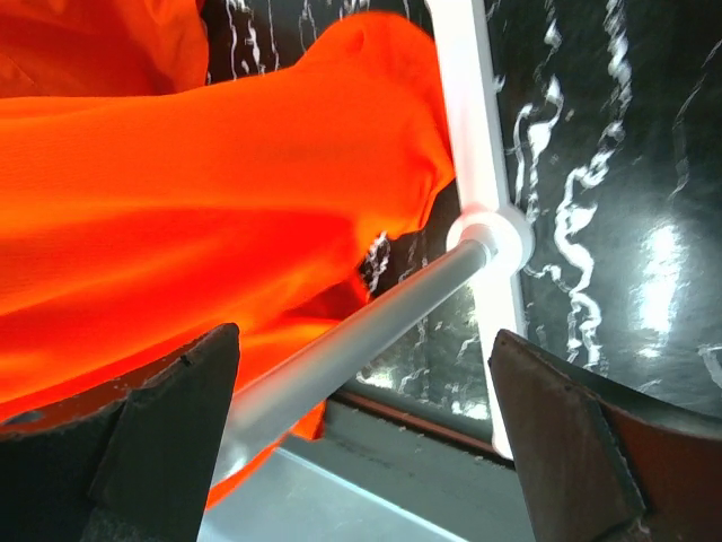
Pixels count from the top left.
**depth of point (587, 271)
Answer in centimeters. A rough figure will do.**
31 centimeters

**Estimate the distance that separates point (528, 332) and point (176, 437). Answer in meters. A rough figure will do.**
0.31 meters

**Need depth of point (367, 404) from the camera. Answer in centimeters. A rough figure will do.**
50 centimeters

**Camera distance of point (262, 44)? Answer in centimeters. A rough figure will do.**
40 centimeters

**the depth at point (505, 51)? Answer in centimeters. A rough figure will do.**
29 centimeters

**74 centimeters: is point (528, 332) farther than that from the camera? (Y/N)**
N

